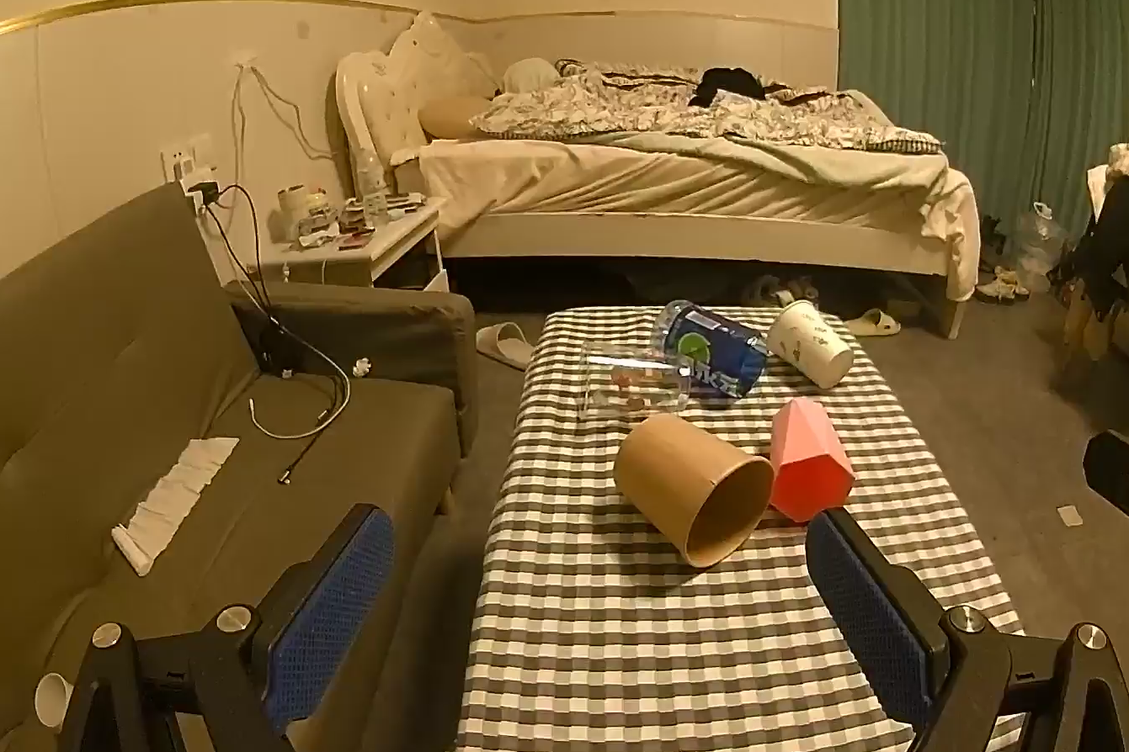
With +z pointing forward from the camera, does the white cup located at (802,337) have the greater z coordinate compared with the brown paper cup located at (700,489)?
yes

Would it be accurate to say the white cup located at (802,337) is farther from the camera than the brown paper cup located at (700,489)?
yes

To move the white cup located at (802,337) toward the middle of the image, do I slide it right or left?
left

